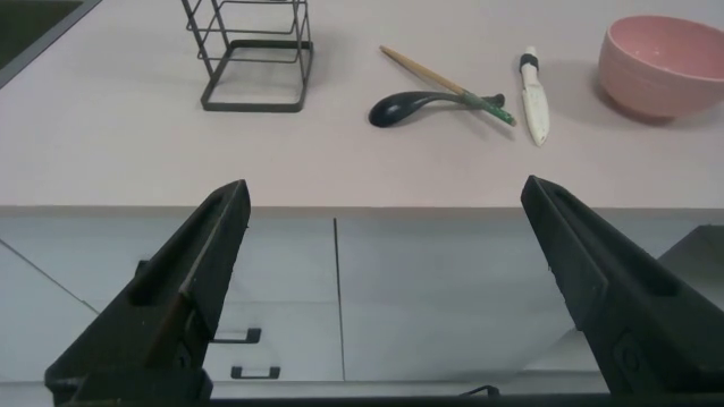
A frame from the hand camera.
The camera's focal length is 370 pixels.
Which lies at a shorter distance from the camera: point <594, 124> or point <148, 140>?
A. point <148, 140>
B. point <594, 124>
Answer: A.
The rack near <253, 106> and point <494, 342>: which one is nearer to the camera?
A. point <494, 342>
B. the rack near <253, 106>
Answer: B.
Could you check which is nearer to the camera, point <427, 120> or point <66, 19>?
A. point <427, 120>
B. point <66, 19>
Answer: A.
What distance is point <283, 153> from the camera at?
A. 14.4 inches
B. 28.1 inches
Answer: A.
